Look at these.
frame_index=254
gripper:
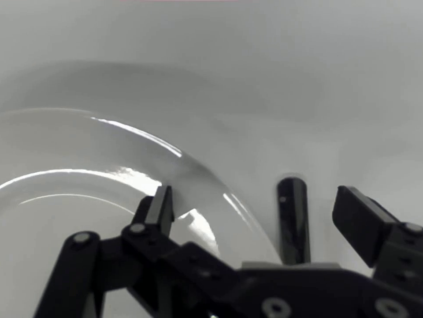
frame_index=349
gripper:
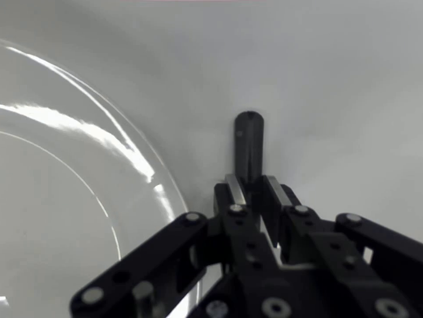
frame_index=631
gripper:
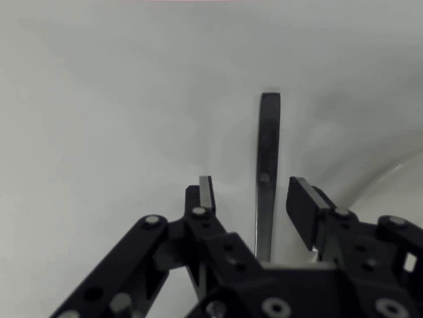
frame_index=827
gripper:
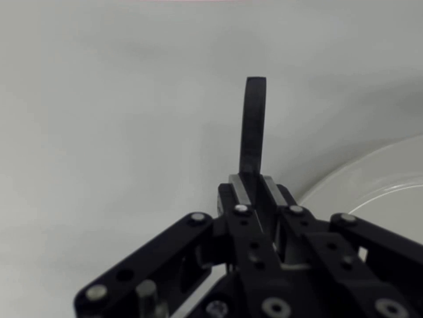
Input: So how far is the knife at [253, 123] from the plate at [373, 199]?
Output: The vector from the knife at [253, 123] to the plate at [373, 199] has a length of 5.3 inches.
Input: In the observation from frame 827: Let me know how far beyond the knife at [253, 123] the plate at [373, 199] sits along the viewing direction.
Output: Behind the knife at [253, 123], at a greater camera distance, sits the plate at [373, 199], by 3.0 inches.
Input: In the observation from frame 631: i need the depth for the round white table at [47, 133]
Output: The z-distance from the camera to the round white table at [47, 133] is 6.9 inches.
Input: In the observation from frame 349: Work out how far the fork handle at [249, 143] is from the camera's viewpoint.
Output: Judging by eye, the fork handle at [249, 143] is 6.4 inches from the camera.
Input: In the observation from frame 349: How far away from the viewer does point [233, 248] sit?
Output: The distance between the camera and point [233, 248] comes out to 3.8 inches.
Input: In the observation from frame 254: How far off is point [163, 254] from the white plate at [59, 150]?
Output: The Euclidean distance from the white plate at [59, 150] to point [163, 254] measures 4.4 inches.
